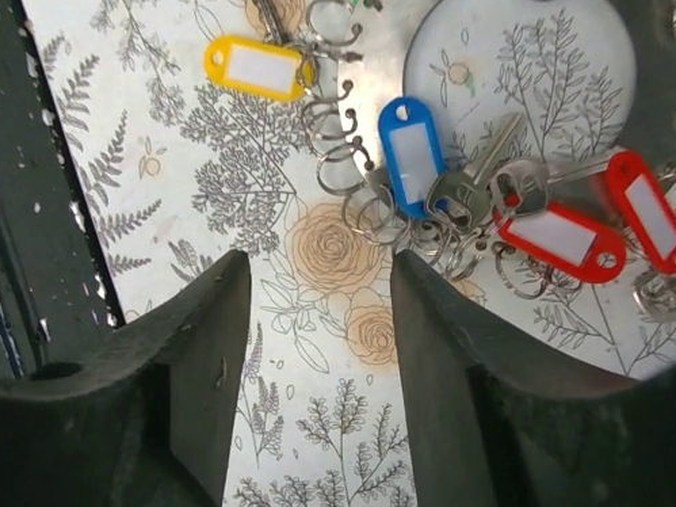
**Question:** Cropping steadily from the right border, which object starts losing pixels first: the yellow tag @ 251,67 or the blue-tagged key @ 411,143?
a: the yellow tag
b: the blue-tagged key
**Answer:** b: the blue-tagged key

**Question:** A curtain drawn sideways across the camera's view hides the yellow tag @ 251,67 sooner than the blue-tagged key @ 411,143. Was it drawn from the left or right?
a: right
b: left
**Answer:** b: left

